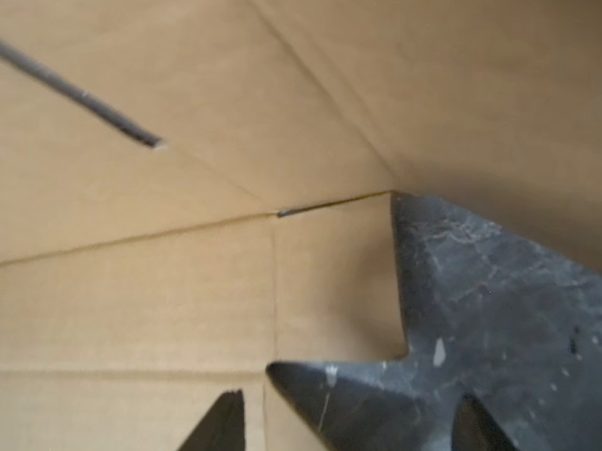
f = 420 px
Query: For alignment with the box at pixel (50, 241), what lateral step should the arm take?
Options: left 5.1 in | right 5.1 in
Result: left 5.1 in
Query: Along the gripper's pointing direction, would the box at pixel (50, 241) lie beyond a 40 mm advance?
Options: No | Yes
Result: Yes
